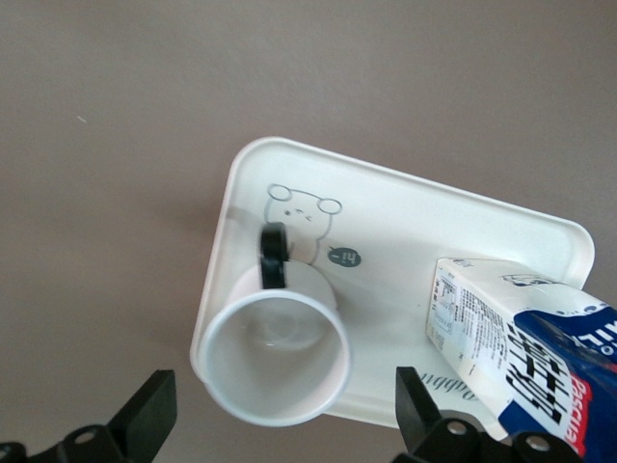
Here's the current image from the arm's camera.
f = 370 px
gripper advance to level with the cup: 14.5 cm
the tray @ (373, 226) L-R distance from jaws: right: 6.0 cm
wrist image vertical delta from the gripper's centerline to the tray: up: 5.7 cm
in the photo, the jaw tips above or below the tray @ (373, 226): below
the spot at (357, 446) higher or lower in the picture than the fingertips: lower
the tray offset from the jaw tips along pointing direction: 14.4 cm
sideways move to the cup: left: 1.9 cm
